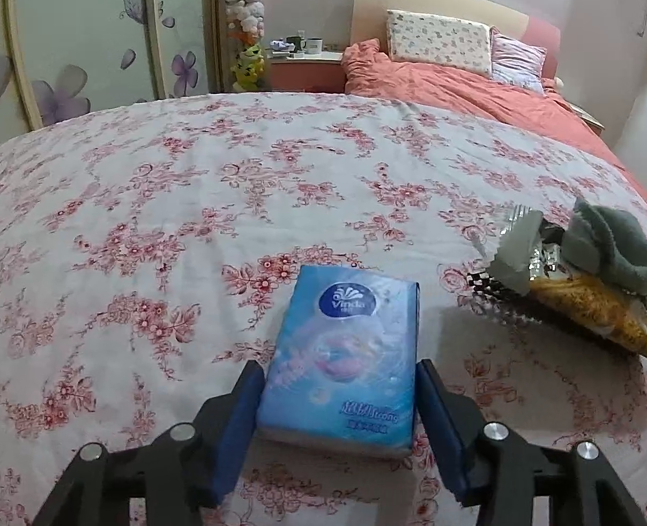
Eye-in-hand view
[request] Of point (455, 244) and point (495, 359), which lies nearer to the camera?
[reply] Point (495, 359)
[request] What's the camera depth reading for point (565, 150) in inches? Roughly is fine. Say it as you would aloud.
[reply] Thirteen inches
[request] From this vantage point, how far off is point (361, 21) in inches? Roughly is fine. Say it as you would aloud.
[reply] Sixty-four inches
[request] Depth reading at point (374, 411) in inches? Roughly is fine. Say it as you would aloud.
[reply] Four inches
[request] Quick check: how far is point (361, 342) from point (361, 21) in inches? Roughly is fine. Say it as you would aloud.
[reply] Eighty-five inches
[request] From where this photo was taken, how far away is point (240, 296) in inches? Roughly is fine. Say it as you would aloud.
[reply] Six inches
